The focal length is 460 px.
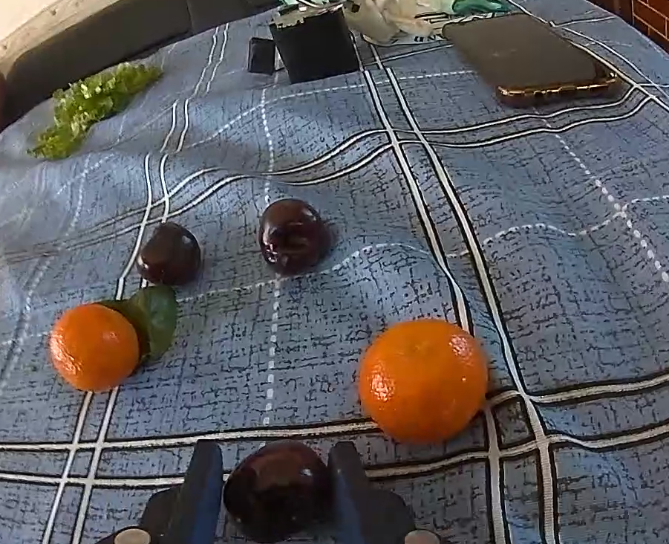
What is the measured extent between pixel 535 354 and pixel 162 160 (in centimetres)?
23.7

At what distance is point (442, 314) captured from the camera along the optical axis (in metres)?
0.146

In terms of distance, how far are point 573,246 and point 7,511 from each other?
0.249 metres

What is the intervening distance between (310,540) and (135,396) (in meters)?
0.093

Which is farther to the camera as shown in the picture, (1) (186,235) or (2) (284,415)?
(1) (186,235)

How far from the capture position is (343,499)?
9.2 centimetres

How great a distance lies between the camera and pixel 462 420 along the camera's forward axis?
11.1 cm

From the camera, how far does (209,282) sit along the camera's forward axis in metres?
0.197

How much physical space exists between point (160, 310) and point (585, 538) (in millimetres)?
174

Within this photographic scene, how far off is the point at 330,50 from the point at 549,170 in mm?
195

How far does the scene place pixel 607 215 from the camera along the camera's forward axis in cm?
16.0

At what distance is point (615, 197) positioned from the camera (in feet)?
0.538

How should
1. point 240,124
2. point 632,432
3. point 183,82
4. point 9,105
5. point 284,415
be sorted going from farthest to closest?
point 9,105 → point 183,82 → point 240,124 → point 284,415 → point 632,432

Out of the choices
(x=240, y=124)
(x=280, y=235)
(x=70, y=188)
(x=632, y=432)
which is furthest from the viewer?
(x=70, y=188)

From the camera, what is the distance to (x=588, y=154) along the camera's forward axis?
0.187 meters

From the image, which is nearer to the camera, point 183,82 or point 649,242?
point 649,242

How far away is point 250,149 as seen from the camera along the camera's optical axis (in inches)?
10.73

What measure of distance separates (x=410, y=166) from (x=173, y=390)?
0.468 feet

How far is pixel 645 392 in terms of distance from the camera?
0.360ft

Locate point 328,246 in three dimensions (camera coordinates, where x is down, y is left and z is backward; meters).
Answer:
(-0.010, 0.002, -0.183)

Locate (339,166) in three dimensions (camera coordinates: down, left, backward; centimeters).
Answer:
(-5.4, -0.4, -23.1)

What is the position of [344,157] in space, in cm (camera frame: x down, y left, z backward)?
(-5.9, -0.6, -23.1)

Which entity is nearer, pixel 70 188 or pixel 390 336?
pixel 390 336
